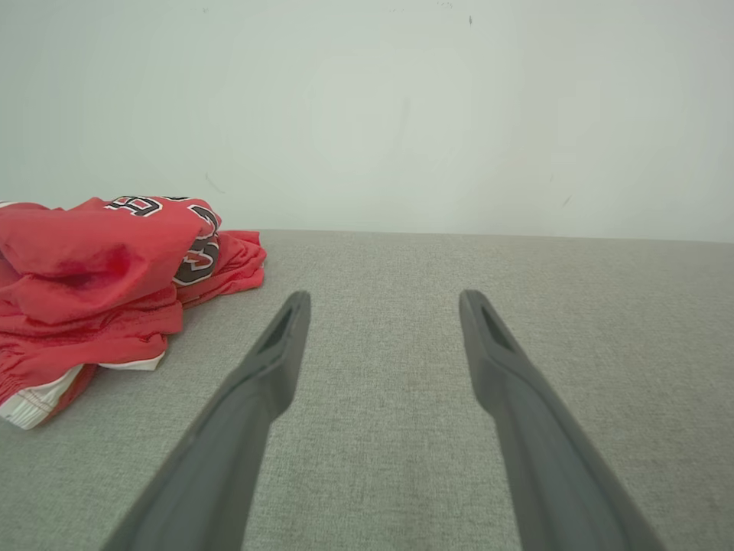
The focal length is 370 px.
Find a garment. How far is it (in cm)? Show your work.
Location: (74, 291)
Endpoints: (38, 204), (118, 369)
Size in pixels = sqrt((118 - 38)**2 + (369 - 204)**2) = 183 px
True size ~ 12.0 cm
Distance from the camera = focal length * true size / size in pixels = 370 * 12.0 / 183 = 24.3 cm
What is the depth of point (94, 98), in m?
0.557
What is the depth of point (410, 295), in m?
0.326
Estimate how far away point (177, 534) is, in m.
0.051
